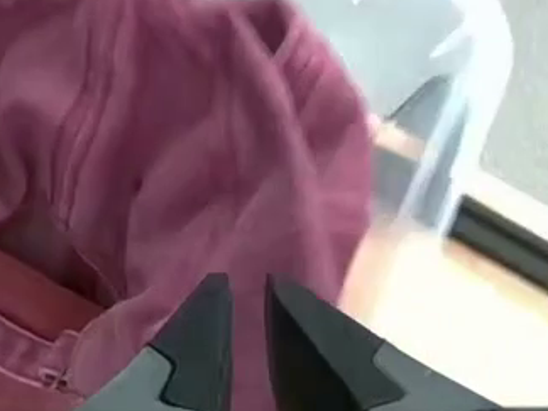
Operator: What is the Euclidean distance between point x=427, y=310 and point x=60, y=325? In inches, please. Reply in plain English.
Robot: The vector from point x=427, y=310 to point x=60, y=325 has a length of 7.9 in.
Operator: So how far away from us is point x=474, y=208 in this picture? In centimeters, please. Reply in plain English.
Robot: From the viewpoint of this photo, point x=474, y=208 is 30.8 cm away.
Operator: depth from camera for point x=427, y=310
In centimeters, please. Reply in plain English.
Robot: Point x=427, y=310 appears at a camera distance of 30.6 cm.
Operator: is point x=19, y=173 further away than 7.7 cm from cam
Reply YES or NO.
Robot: YES
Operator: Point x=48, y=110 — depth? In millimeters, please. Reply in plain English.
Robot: The z-distance from the camera to point x=48, y=110 is 161 mm.
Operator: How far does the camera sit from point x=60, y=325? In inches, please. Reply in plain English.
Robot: The camera is separated from point x=60, y=325 by 6.9 in.
